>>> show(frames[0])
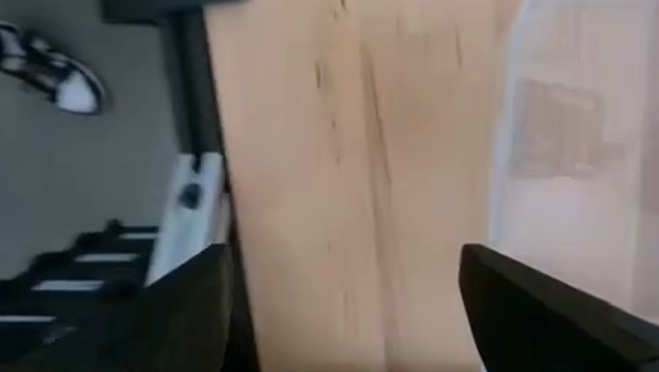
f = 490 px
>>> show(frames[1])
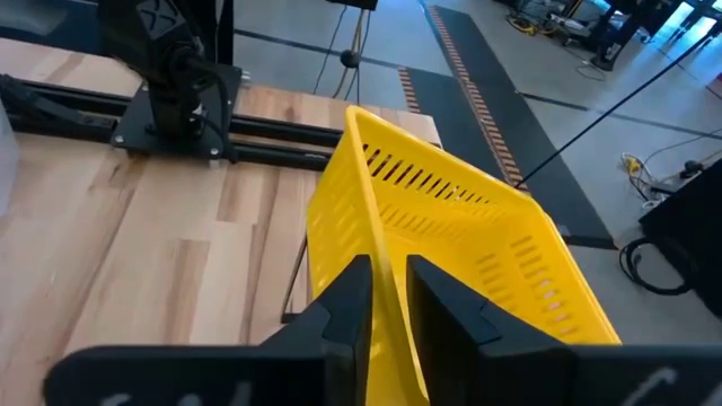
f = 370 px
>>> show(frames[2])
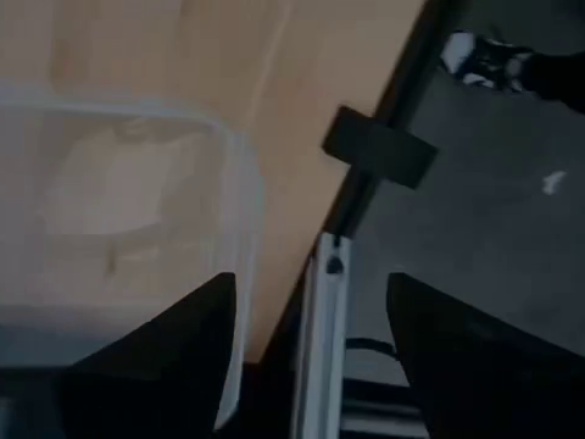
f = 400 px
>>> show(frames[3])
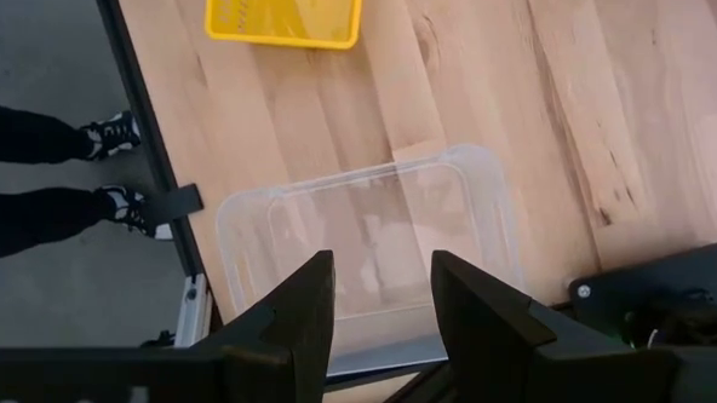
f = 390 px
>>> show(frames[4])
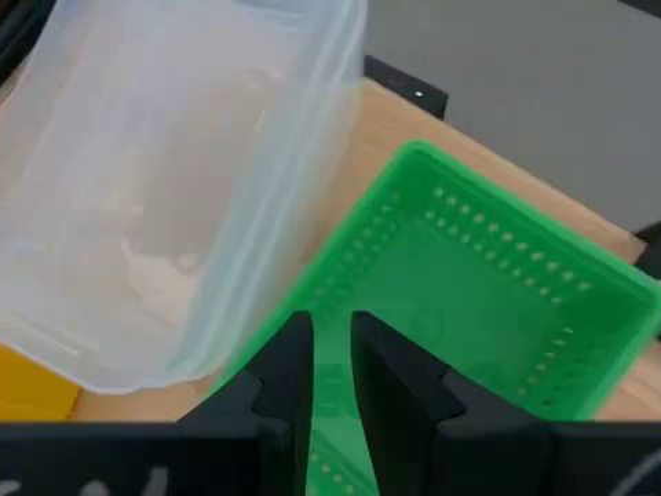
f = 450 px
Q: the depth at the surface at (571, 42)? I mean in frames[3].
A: roughly 31.5 cm
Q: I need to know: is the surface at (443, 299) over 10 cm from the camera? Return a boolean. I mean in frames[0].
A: true
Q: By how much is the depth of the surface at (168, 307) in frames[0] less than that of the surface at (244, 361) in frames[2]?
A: 19.6 cm
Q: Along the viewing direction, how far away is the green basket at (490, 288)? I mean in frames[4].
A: roughly 22.3 cm
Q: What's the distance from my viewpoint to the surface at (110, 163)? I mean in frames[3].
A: roughly 121.7 cm
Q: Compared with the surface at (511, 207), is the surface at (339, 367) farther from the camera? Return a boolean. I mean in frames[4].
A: true
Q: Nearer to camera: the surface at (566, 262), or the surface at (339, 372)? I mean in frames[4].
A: the surface at (566, 262)
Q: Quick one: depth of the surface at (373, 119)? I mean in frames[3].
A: roughly 33.7 cm
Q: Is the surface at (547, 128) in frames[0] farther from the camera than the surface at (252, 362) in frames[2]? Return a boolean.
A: false
